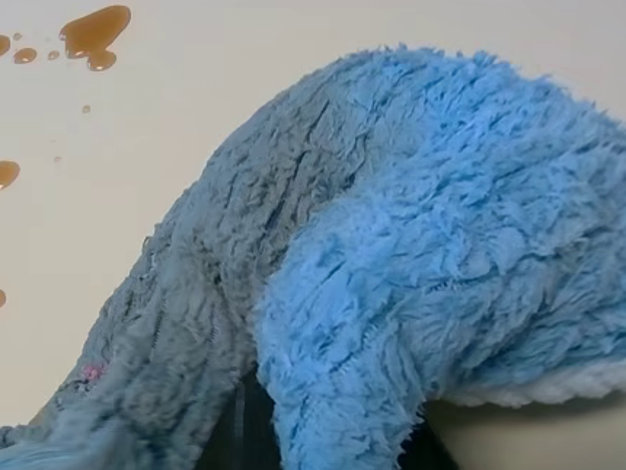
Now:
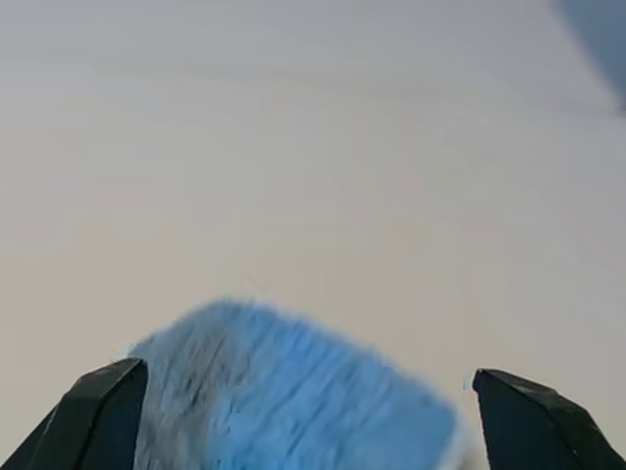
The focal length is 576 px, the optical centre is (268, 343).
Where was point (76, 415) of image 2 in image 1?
on the gripper
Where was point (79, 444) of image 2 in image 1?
on the gripper
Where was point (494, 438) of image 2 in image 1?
on the gripper
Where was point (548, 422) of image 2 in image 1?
on the gripper
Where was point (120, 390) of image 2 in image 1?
on the gripper
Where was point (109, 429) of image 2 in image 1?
on the gripper
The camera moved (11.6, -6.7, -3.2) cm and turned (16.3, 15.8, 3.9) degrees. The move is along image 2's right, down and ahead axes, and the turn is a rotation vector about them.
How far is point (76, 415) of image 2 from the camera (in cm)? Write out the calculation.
In image 1: it moves with the camera, so can't triangulate
Depth by eye ≈ 9.5 cm
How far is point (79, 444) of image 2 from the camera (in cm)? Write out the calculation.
In image 1: it moves with the camera, so can't triangulate
Depth by eye ≈ 8.8 cm
